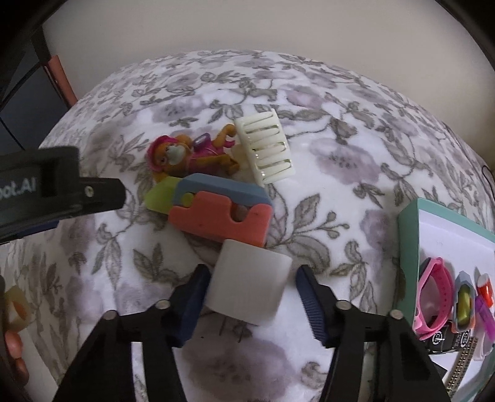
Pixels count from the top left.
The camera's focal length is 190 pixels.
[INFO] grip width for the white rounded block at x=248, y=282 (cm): 4.1
